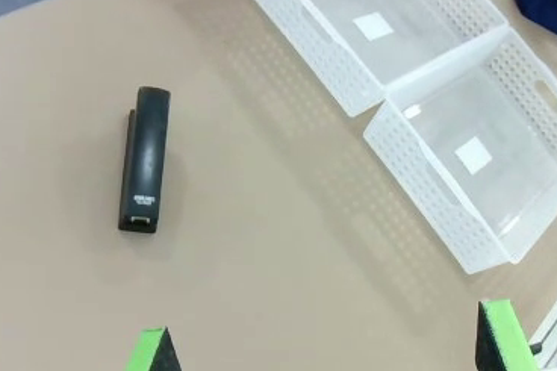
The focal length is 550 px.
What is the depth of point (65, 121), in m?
0.478
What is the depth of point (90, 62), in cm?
51.4
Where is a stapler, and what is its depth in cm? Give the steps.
Location: (146, 156)
Opposite edges: (137, 230), (151, 87)
Size in the image = sqrt((151 - 137)^2 + (230 - 87)^2) = 144 px
Actual size: about 12.0 cm
Depth = focal length * actual size / size in the image = 550 * 12.0 / 144 = 45.8 cm
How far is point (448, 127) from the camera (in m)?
0.644
